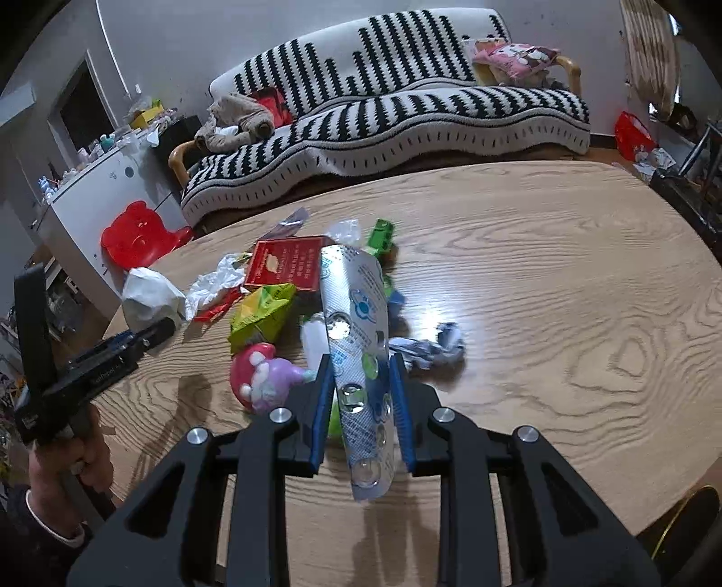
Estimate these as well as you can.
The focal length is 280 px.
What's the depth to the silver blister pack at 357,316, in inches? It's roughly 5.3 inches from the lens.
What depth would a depth sensor at the camera report for the crumpled blue-white wrapper at 433,348, in inches? Looks like 7.7 inches.
camera to the spot at pixel 477,91 distance pls
Measure in inches. It's about 27.4 inches away.
distance from camera to the spot at pixel 312,81, in inches? The camera is 39.8 inches from the spot at pixel 312,81.
How much larger is the depth of the spot at pixel 361,128 than that of the spot at pixel 591,352, in inches? My estimate is 22.9 inches.
What's the z-distance of the spot at pixel 279,286 from the camera, in inches? It's about 9.7 inches away.
From where this photo was taken, how far away is the spot at pixel 310,519, in inches? Looks like 5.9 inches.
So how far away from us is the spot at pixel 270,329 in this picture, in inches? It's roughly 9.5 inches from the lens.
